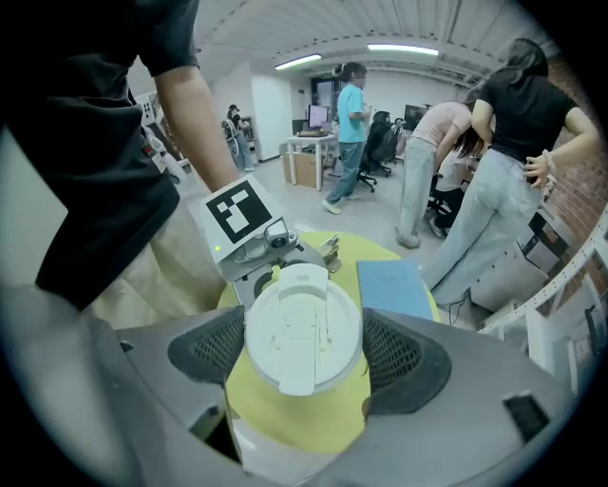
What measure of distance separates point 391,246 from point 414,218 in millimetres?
384

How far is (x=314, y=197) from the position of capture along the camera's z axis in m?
2.105

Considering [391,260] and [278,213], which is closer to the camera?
[278,213]

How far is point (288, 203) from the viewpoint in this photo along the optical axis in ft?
6.710

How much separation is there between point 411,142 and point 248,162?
3.516 metres

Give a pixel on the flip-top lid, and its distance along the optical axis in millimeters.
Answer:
(301, 329), 82 millimeters

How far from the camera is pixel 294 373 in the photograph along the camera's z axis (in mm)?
64

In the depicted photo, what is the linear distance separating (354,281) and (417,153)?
1.070m

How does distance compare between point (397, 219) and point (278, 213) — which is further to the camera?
point (397, 219)

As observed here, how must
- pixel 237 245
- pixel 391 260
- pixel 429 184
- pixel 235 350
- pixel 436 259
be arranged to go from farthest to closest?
pixel 436 259, pixel 429 184, pixel 391 260, pixel 237 245, pixel 235 350

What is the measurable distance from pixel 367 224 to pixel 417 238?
56.5 centimetres

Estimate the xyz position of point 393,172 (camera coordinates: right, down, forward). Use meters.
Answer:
(2.112, -1.581, 2.859)

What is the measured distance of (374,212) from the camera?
1748 mm

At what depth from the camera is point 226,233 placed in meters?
0.145

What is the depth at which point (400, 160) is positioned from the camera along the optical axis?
355.2cm

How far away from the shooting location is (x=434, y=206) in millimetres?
1579

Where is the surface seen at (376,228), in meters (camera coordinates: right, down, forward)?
(0.833, -0.132, 1.528)

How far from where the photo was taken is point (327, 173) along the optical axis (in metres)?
2.720
